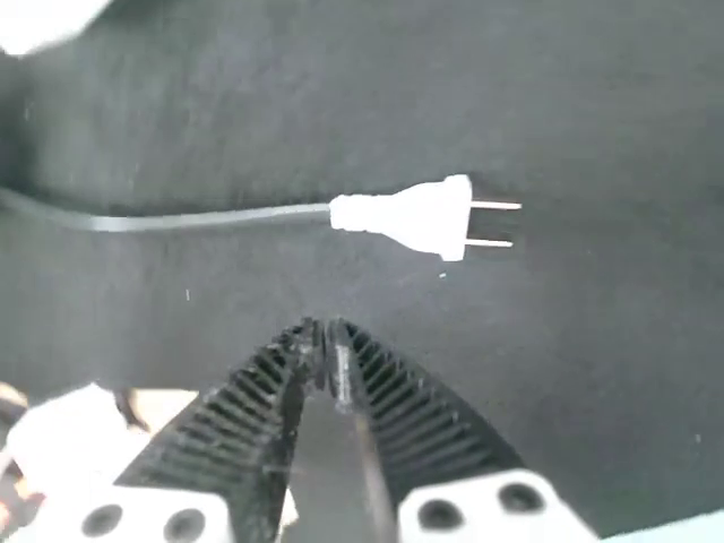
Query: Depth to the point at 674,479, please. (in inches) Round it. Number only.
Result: 8
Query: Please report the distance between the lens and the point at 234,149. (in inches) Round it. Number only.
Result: 6
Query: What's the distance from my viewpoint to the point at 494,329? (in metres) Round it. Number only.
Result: 0.17
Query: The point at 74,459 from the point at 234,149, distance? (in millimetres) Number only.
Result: 155
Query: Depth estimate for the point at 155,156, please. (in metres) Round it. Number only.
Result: 0.16
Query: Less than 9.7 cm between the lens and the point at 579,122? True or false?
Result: False.
